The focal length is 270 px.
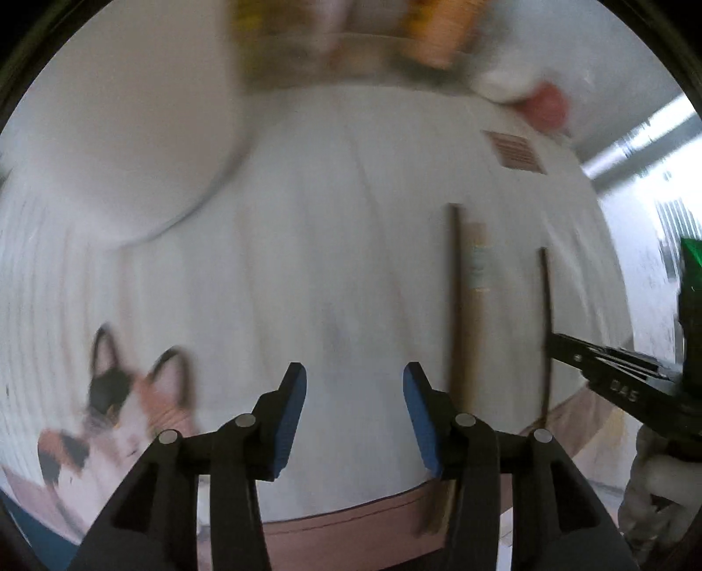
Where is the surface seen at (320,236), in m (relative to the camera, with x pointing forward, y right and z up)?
(0.170, -0.022, 0.040)

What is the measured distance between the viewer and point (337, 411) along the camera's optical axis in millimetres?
155

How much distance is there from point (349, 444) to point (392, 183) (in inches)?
7.24

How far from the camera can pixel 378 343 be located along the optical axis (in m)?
0.167

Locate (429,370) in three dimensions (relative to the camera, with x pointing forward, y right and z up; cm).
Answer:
(17.1, 5.0, -4.8)

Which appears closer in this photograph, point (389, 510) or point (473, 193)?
point (389, 510)

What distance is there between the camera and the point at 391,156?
0.625 feet

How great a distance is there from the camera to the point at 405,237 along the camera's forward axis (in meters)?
0.182

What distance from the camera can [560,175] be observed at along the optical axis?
0.239 meters

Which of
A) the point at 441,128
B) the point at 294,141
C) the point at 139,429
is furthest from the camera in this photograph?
the point at 441,128

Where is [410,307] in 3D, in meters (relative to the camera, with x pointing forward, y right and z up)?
(0.175, 0.037, -0.006)

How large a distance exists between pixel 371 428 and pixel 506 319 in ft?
0.435

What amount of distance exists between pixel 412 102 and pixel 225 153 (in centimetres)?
18.0

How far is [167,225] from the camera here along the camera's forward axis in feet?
0.492

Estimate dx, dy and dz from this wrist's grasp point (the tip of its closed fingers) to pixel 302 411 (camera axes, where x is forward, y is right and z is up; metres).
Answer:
(0.020, -0.031, -0.034)

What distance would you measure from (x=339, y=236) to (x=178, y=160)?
12.0 centimetres

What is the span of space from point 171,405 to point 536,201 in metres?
0.360

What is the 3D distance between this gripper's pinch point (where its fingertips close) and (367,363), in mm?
34

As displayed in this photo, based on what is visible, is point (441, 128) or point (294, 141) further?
point (441, 128)

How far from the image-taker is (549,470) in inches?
1.91

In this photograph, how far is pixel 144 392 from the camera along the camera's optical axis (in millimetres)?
131

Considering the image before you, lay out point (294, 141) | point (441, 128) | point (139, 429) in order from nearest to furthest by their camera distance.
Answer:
point (139, 429) → point (294, 141) → point (441, 128)

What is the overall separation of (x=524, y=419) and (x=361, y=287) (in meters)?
0.182

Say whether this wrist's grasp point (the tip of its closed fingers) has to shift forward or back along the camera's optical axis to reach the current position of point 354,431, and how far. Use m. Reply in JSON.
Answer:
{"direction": "forward", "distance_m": 0.023}

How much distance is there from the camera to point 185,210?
0.152 metres

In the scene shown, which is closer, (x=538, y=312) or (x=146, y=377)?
(x=146, y=377)

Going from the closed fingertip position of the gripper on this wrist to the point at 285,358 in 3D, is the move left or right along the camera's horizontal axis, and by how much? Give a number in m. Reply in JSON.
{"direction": "left", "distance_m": 0.041}
